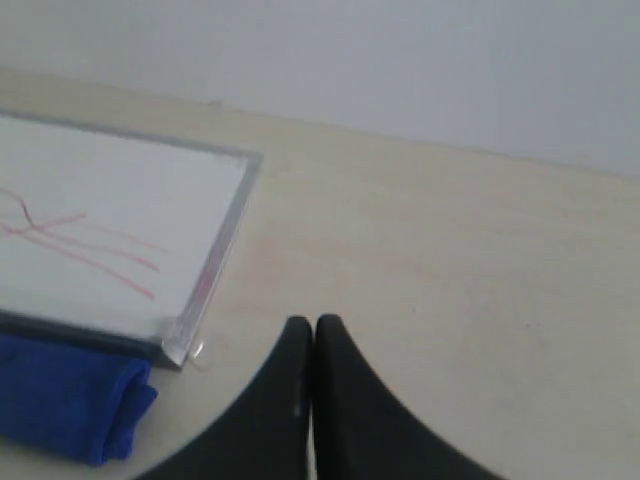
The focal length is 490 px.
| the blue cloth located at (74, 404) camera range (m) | 0.335 |
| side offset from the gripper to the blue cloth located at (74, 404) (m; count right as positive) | -0.162 |
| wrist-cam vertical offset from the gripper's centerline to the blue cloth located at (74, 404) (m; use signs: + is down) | 0.161 |
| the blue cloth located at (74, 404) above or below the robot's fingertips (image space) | below |
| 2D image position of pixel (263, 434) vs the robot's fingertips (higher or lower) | lower |
